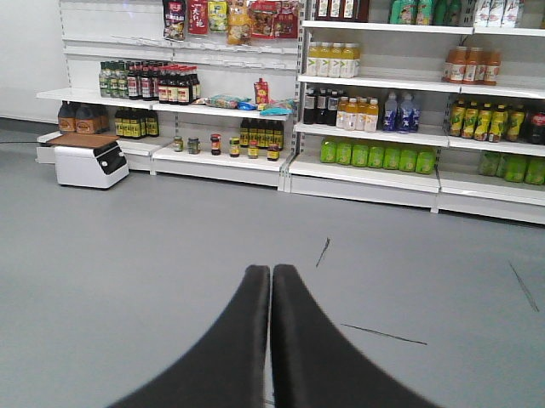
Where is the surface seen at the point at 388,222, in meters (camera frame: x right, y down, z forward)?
(0.641, 0.163, 2.304)

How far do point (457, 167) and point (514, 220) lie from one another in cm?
47.1

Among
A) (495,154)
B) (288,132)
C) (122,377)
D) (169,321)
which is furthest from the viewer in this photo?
(288,132)

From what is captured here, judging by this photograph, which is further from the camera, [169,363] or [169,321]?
[169,321]

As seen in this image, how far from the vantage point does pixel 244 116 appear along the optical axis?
2.58 meters

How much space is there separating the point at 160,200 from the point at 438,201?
5.244 ft

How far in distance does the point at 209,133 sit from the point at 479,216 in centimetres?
182.9

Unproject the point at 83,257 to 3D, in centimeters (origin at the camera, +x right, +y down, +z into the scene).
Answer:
(-82.5, 28.4, 186.5)

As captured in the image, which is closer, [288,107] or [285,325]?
[285,325]

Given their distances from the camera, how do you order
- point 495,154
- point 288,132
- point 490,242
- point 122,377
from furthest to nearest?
point 288,132 > point 495,154 > point 490,242 > point 122,377

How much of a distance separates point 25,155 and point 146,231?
1.61 m

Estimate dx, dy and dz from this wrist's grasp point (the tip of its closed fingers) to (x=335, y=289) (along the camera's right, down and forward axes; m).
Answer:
(0.258, 0.363, 1.588)

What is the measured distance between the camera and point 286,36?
2.66 m

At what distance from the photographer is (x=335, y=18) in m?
2.31

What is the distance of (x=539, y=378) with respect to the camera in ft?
4.31

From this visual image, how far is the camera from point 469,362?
4.493ft

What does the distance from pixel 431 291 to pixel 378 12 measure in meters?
1.65

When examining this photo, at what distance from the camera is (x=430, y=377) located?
1.30 meters

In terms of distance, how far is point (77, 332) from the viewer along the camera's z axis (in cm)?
142.9

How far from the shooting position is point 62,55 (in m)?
3.18

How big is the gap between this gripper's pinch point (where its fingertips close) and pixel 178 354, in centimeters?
135.5

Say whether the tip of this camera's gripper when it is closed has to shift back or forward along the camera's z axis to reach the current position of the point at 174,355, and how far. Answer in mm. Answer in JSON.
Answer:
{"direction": "forward", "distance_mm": 1223}

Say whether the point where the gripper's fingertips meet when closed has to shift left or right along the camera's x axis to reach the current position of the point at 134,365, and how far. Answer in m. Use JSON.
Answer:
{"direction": "left", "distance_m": 0.416}

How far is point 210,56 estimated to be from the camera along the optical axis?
2.87m

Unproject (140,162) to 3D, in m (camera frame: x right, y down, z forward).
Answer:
(-0.875, -0.201, 2.841)

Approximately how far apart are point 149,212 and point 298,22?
57.62 inches

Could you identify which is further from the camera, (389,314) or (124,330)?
(389,314)
